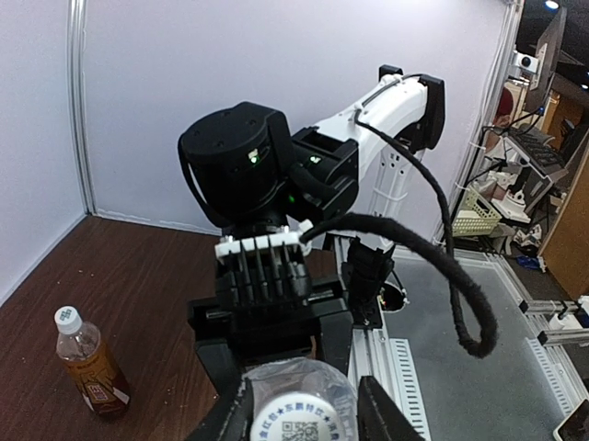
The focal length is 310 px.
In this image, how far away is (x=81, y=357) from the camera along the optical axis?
0.892ft

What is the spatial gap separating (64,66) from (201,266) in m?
0.622

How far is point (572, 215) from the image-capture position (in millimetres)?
2005

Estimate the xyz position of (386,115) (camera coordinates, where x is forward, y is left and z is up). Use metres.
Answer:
(0.310, -0.091, 0.123)

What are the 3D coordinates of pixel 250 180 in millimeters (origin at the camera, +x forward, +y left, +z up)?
(189, 32, 31)

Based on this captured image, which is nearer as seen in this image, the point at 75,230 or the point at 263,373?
the point at 263,373

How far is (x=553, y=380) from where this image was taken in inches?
18.27

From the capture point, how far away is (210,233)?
76.2 cm

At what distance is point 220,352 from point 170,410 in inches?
12.73

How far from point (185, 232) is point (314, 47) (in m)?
0.534

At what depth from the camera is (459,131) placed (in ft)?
2.146

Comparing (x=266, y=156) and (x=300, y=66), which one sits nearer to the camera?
(x=266, y=156)

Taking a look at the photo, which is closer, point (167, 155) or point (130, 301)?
point (130, 301)

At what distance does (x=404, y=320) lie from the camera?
59.6 cm

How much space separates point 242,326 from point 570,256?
2.963m

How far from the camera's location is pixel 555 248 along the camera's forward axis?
219.2 cm

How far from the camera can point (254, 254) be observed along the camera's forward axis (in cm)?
11.5
